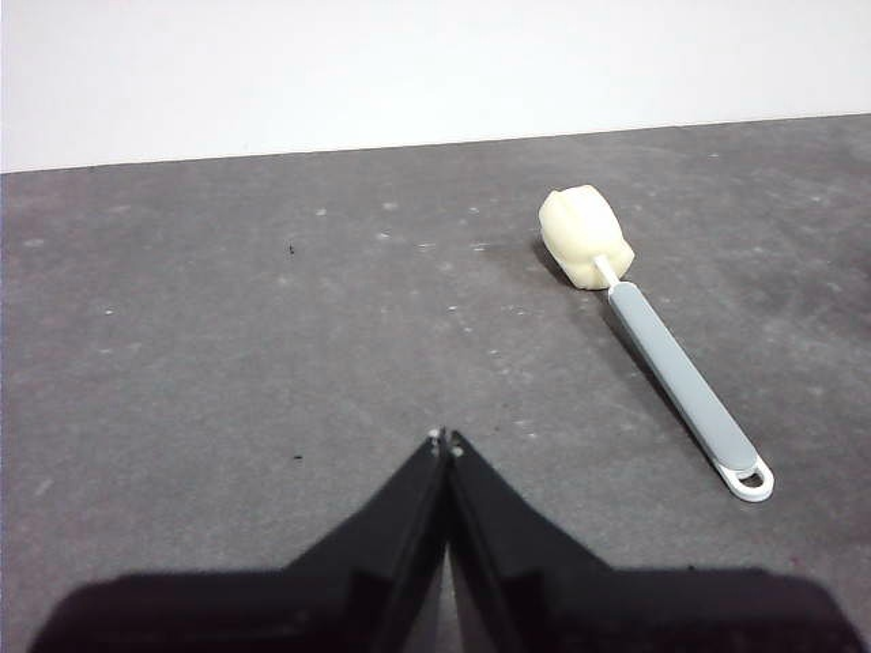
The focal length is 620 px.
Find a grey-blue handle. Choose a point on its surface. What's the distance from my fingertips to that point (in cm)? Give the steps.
Where the fingertips would meet: pixel (445, 452), depth ~ 13.3 cm
Grey-blue handle: pixel (717, 431), depth ~ 29.6 cm
Ahead = object depth - fingertip depth = 29.6 - 13.3 = 16.3 cm
Right of the fingertips ~ 13.0 cm
Down from the fingertips ~ 2.3 cm
Straight-line distance = sqrt(ahead**2 + right**2 + down**2) = sqrt(16.3**2 + 13.0**2 + 2.3**2) = 21.0 cm
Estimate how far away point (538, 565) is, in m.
0.079
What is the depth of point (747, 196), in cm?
61.7
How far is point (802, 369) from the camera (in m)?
0.366
